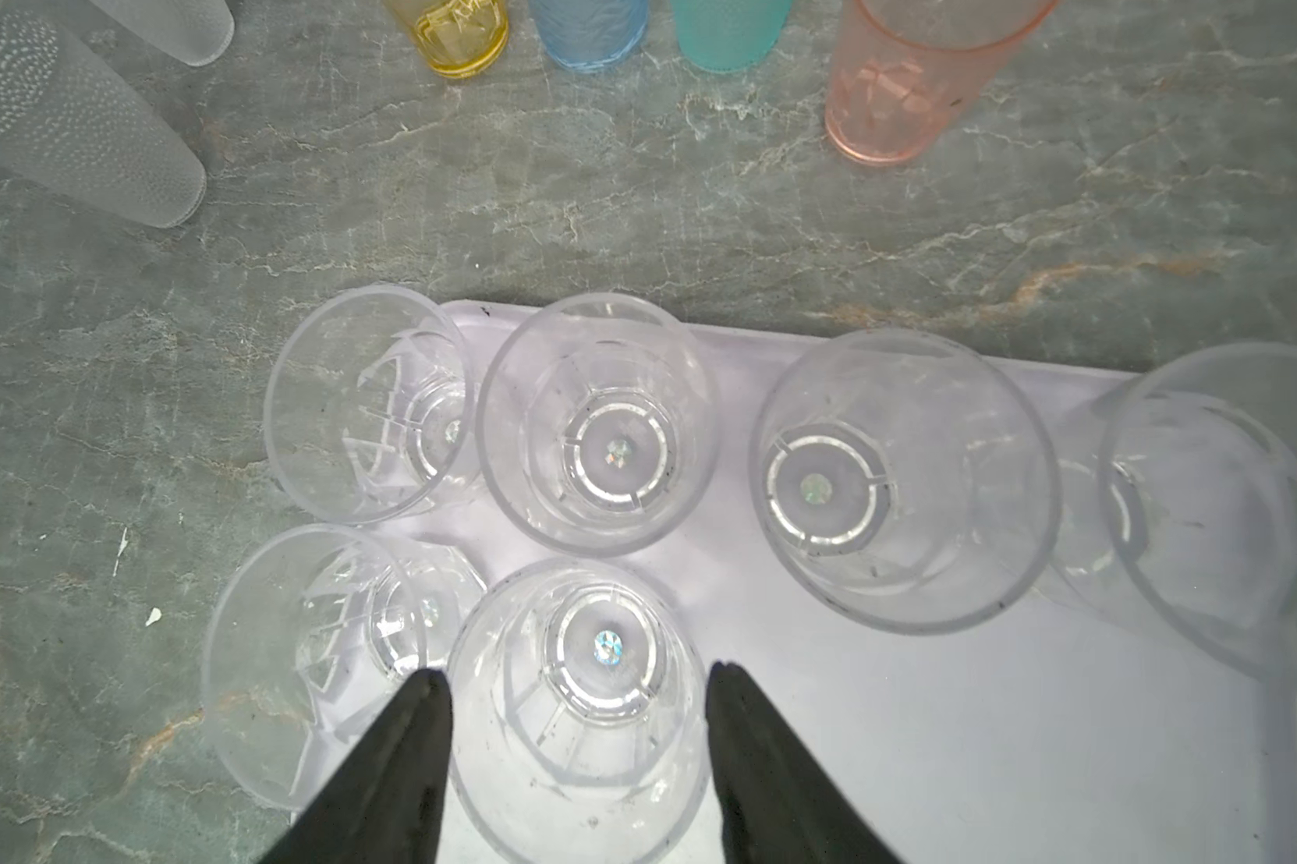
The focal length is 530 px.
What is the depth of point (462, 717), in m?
0.23
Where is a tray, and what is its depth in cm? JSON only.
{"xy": [1025, 738], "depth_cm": 20.7}
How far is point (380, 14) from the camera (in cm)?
35.8
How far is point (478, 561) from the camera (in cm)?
26.4
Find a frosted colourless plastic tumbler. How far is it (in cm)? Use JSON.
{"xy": [64, 101], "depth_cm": 26.5}
